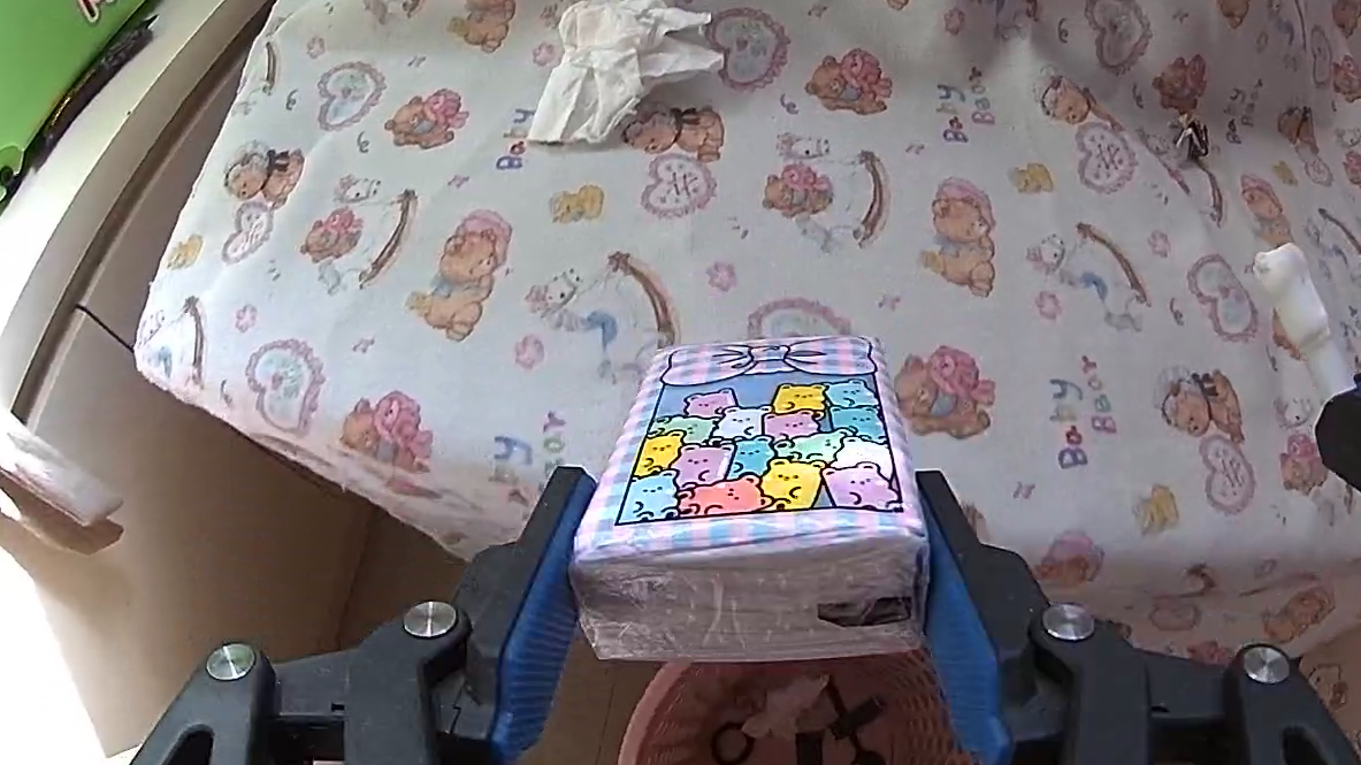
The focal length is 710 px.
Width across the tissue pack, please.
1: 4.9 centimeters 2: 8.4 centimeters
1
